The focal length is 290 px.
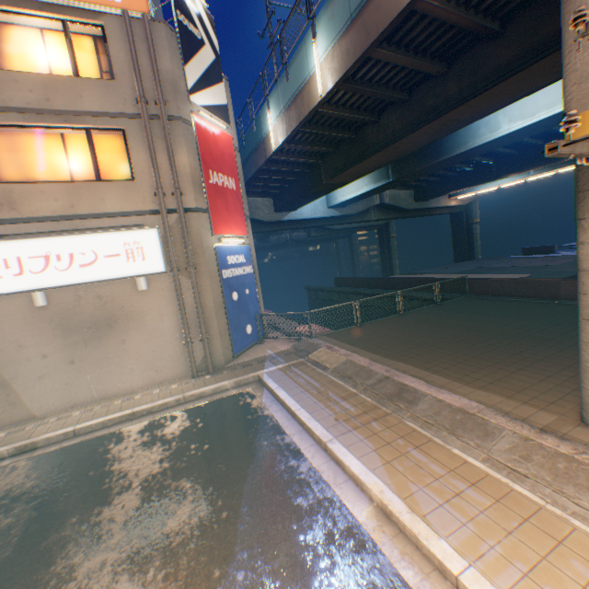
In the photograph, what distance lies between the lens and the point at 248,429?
6.97 m

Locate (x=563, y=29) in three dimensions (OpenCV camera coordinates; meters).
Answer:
(3.96, -3.89, 4.33)

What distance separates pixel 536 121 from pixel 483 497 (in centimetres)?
1524

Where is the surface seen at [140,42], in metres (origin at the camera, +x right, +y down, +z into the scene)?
(-4.87, -7.95, 9.30)

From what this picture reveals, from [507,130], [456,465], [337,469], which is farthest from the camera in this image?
[507,130]

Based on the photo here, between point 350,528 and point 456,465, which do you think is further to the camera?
point 456,465

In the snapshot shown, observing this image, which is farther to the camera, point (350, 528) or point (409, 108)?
point (409, 108)

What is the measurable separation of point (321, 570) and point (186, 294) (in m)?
8.53

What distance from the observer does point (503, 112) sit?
13516 mm

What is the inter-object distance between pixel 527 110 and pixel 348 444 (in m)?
15.7

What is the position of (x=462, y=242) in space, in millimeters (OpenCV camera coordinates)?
(22117, -6847, 38781)

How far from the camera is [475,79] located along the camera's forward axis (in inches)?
367

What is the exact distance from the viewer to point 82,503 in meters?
5.33

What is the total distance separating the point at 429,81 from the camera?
10.7m

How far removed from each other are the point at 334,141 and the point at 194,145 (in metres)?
8.37

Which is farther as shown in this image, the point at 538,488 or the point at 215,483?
the point at 215,483

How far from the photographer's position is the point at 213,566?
3875mm

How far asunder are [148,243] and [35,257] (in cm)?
294

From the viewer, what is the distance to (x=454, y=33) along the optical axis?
28.3ft

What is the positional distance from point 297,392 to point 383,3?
10.7 meters

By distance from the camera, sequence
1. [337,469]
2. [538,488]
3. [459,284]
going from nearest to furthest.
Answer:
[538,488], [337,469], [459,284]

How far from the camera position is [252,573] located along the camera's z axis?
3.71 meters

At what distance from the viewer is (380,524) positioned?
4113 mm
